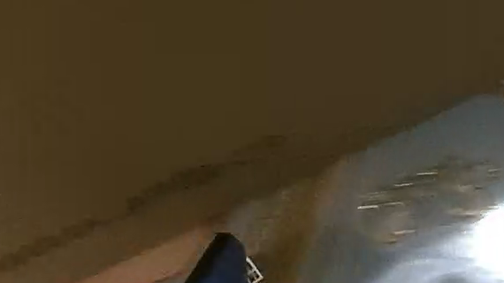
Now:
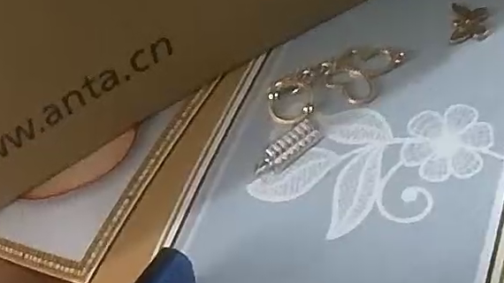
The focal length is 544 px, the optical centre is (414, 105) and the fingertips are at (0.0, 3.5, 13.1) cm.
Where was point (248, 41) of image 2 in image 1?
[336, 142]
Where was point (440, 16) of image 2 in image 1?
out of view
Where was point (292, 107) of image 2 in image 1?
[395, 217]
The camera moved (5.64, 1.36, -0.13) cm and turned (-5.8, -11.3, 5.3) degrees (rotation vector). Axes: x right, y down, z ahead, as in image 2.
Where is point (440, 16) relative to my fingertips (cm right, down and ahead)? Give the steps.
Match in image 1: out of view, so can't triangulate
Estimated depth ≈ 15.5 cm
Right of the camera = (x − centre x) × depth ÷ focal length = (440 − 414) × 15.5 ÷ 544 = 0.7 cm
Down from the camera = (y − centre y) × depth ÷ focal length = (16 − 105) × 15.5 ÷ 544 = -2.5 cm
Offset = (right, down, depth) − fingertips = (0.7, -2.5, 15.5) − (0.0, 3.5, 13.1) = (0.7, -6.0, 2.4) cm
Would closing now pinch that exact spot? no
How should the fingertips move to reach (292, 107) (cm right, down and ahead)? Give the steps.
Match in image 1: (395, 217)
Lens distortion: small
Corrected for the turn = (395, 217) rotated by (5.8, 11.3, -5.3) degrees = (510, 158)
Parallax in x = 510 − 292 = 218 px
Pixels from centre = 510 − 414 = 96 px
Depth = (focal length × move right − pixels from centre × move ahead) ÷ parallax = (544 × 5.64 − 96 × (-0.13)) ÷ 218 = (3068.16 − (-12.48)) ÷ 218 = 3080.64 ÷ 218 = 14.1 cm
Right of the camera = (x − centre x) × depth ÷ focal length = (292 − 414) × 14.1 ÷ 544 = -3.2 cm
Down from the camera = (y − centre y) × depth ÷ focal length = (107 − 105) × 14.1 ÷ 544 = 0.1 cm
Offset = (right, down, depth) − fingertips = (-3.2, 0.1, 14.1) − (0.0, 3.5, 13.1) = (-3.2, -3.4, 1.0) cm
Would closing now pinch that exact spot? no
